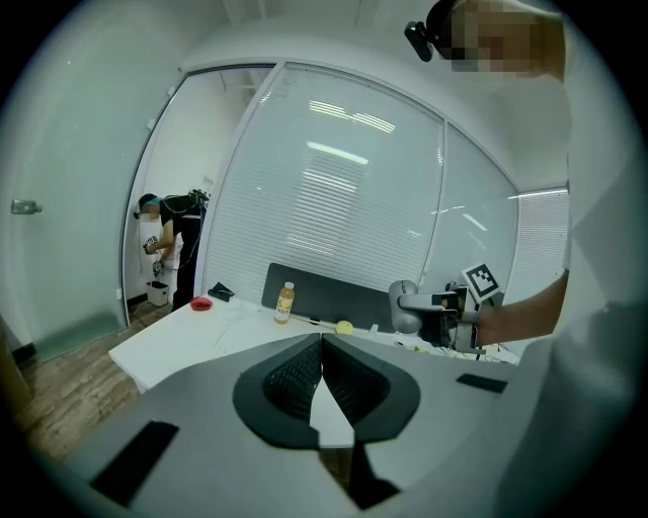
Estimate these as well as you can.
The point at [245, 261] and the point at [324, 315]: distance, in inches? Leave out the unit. 19.0
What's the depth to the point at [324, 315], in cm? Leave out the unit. 75.4
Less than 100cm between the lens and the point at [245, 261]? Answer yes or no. yes
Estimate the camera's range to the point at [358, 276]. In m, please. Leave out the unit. 0.766
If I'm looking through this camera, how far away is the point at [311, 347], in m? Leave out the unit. 0.090
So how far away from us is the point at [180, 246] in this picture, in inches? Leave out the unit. 36.5
